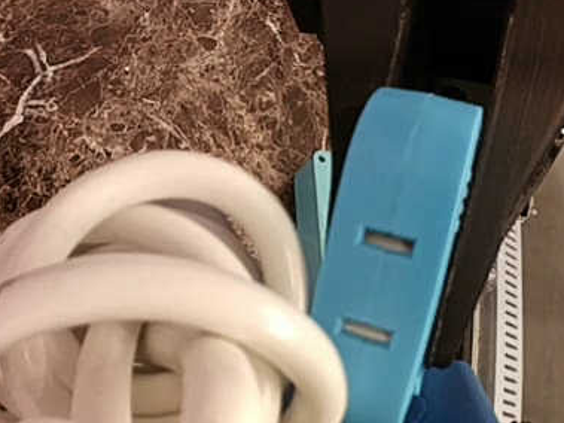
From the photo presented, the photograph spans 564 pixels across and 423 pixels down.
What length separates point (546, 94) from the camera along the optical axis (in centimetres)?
8.0

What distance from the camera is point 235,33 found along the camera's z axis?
1.382ft

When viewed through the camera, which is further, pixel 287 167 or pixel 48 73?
pixel 287 167

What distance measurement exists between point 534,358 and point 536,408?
0.166ft

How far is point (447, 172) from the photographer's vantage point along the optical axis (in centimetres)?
6.8

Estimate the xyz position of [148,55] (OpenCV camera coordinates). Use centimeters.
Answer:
(-10.3, -11.5, 36.5)

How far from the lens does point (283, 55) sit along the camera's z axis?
1.436 feet

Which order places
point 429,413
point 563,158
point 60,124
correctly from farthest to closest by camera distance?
1. point 563,158
2. point 60,124
3. point 429,413

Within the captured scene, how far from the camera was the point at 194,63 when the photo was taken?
384 millimetres

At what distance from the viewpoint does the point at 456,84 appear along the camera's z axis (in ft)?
0.362

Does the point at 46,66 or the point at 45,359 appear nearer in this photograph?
the point at 45,359

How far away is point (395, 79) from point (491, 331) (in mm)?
388

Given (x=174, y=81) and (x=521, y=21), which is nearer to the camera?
(x=521, y=21)

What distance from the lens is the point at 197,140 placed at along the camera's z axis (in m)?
0.353

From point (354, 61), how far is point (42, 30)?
31.8cm

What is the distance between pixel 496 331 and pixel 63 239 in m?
0.425

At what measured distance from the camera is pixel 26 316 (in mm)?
59

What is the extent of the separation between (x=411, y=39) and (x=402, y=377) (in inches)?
2.47

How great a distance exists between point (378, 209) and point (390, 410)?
2.9cm

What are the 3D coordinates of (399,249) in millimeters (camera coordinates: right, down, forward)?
(16, 5, 71)

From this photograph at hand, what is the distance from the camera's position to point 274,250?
0.071 m

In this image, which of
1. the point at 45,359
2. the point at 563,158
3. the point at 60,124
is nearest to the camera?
the point at 45,359

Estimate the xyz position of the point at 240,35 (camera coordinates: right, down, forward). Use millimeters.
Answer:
(-38, -151, 423)
